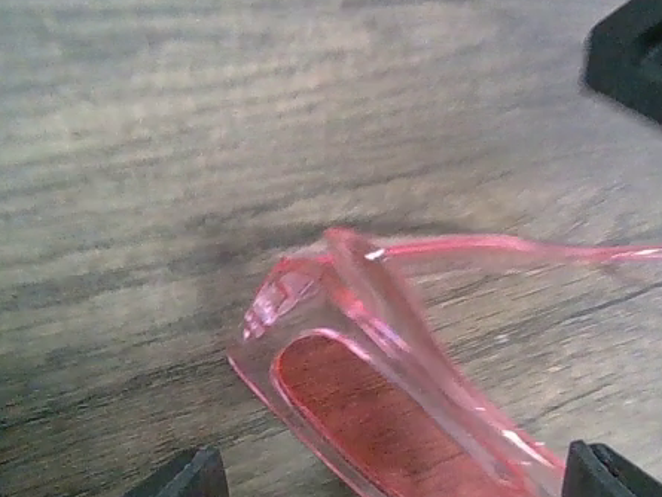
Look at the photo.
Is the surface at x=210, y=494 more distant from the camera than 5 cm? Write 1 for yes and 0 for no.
1

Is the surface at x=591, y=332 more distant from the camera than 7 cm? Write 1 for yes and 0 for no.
1

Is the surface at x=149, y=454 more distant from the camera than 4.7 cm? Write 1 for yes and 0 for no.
1

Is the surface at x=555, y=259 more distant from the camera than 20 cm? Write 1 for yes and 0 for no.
0

